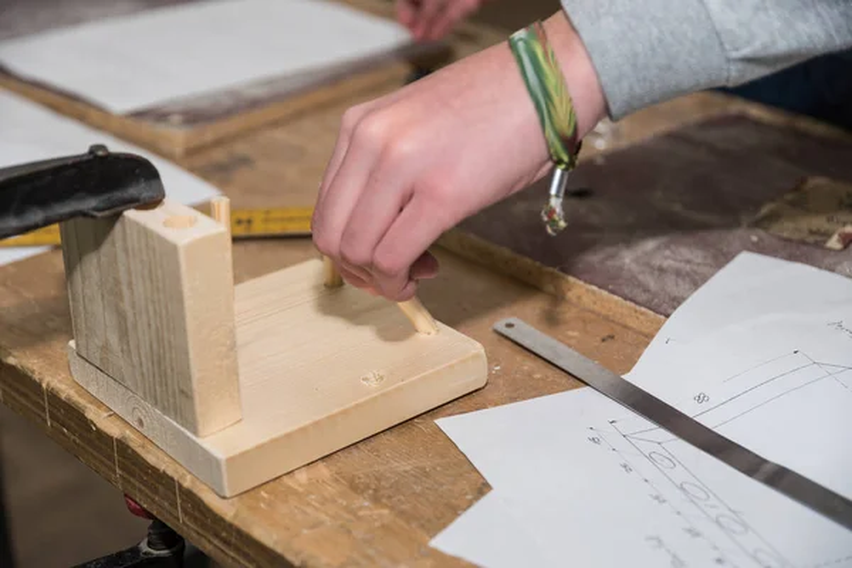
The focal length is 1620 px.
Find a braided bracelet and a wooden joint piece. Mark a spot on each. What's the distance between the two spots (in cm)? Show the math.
Braided bracelet: pixel (548, 112), depth ≈ 67.2 cm
Wooden joint piece: pixel (159, 308), depth ≈ 61.6 cm
Difference across the image ≈ 17.2 cm
Depth difference = 67.2 - 61.6 = 5.6 cm
Straight-line distance = √(difference across the image² + depth difference²) = √(17.2² + 5.6²) = 18.1 cm
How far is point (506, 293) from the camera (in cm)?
78.6
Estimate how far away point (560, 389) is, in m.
0.695
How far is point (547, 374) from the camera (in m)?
0.708
